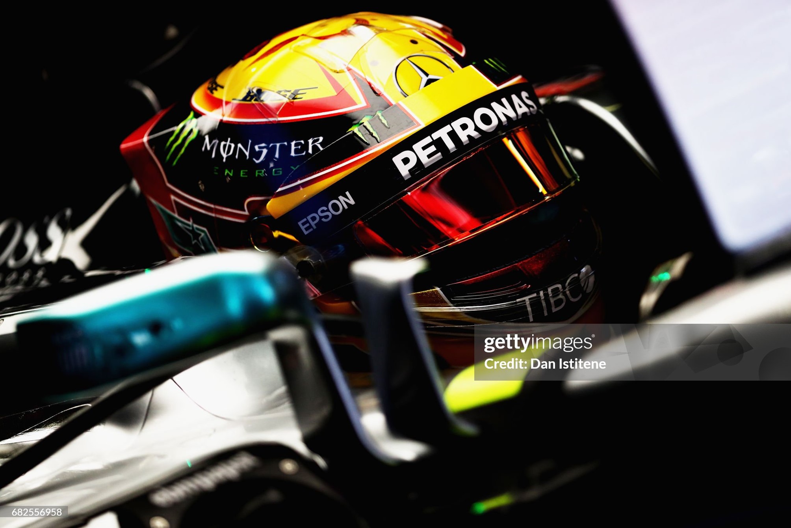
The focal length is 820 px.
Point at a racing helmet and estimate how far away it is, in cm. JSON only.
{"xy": [378, 170], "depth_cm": 51.7}
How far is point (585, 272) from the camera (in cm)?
55.9
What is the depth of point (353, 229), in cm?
52.6
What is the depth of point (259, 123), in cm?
54.5
